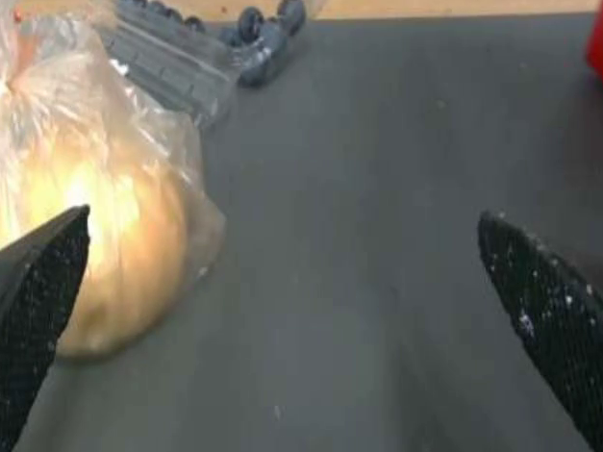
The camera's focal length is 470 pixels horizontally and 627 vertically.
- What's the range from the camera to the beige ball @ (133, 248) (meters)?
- 0.157 m.
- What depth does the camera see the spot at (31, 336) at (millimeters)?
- 86 mm.
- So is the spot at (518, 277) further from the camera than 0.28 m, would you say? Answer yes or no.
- No.
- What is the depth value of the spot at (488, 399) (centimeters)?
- 16.2 cm.
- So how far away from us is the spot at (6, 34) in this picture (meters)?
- 0.132 m.
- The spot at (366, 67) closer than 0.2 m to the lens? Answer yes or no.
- No.
